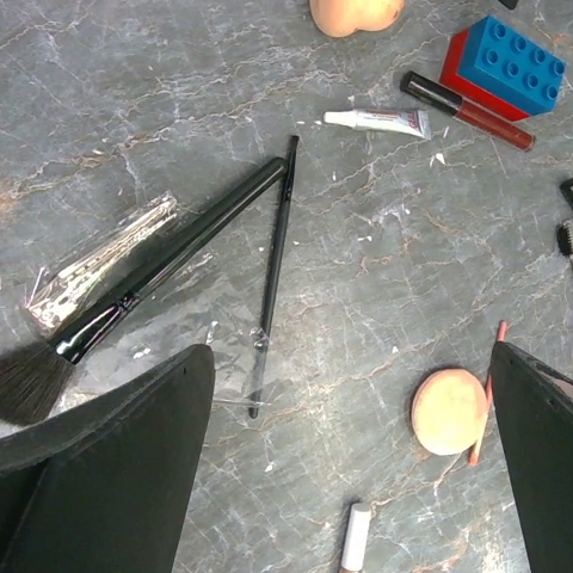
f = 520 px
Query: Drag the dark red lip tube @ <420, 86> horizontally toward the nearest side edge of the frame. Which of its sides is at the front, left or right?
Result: right
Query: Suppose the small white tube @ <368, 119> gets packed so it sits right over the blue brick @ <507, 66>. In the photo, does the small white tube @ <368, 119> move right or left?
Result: right
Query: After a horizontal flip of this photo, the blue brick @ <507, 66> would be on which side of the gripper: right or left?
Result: left
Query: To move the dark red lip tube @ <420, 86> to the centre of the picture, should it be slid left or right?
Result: left
